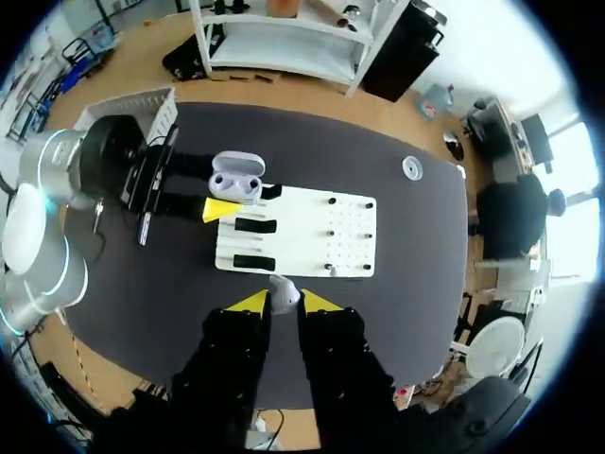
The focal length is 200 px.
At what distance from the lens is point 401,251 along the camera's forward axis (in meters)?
0.384

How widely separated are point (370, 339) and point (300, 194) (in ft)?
1.105

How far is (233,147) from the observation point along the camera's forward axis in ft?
1.197

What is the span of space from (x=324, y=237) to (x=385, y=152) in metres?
0.256

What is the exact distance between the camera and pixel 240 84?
1.223 meters

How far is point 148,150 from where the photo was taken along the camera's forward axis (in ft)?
0.539

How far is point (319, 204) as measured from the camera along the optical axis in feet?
1.198

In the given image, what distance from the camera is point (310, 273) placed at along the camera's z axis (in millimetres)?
346

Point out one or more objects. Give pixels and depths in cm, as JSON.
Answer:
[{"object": "small white earbud", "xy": [285, 292], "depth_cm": 9.5}, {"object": "board", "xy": [350, 237], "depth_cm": 36.5}, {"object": "case", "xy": [237, 179], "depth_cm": 17.7}]

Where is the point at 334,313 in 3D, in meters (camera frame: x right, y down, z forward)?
(0.019, 0.042, 0.082)

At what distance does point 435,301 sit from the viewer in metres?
0.383

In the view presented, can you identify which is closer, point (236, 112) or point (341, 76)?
point (236, 112)

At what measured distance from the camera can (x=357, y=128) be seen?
413mm

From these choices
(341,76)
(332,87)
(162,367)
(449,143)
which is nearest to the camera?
(162,367)

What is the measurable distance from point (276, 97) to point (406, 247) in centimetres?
132.1

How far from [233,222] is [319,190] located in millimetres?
167

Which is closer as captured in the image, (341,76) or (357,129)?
(357,129)

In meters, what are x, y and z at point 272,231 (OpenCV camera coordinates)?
(-0.028, 0.017, 0.313)
